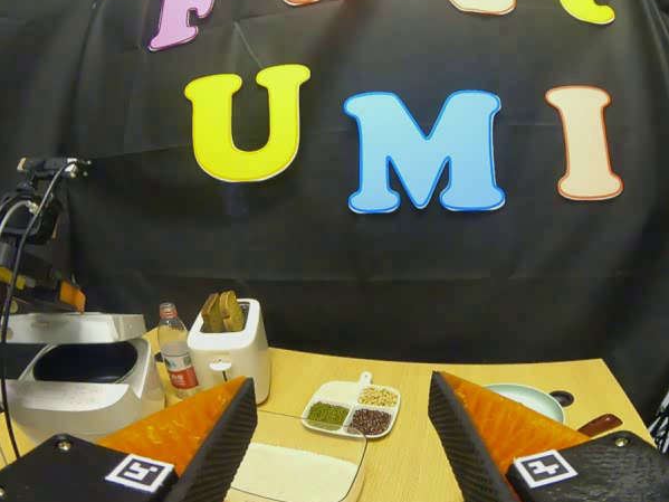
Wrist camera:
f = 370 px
- From this vantage point, how far off is the surface at (x=273, y=280)? In centimetres, please. Digits only.
= 84.8
- What's the camera depth reading for the white toaster at (x=229, y=347)? In centimetres, please. Digits only.
= 55.2
- Roughly how far is the cooker at (x=83, y=391) from the small bottle at (x=173, y=356) in the actual scene? In centimetres, please. Digits only.
= 22.3
- I'd like the distance from the camera to the surface at (x=640, y=205). In centimetres, please. Digits only.
= 61.4
- how far is it the white toaster at (x=229, y=347) to the surface at (x=565, y=150)
In centimetres, please. Digits only.
= 81.7
- In this photo, does the small bottle at (x=173, y=356) lie less than 30 cm from the point the shot was taken from? True or false?
= false
- If I'm looking through this camera, how far away is the cooker at (x=83, y=391)? In centimetres, please. Digits only.
= 35.9
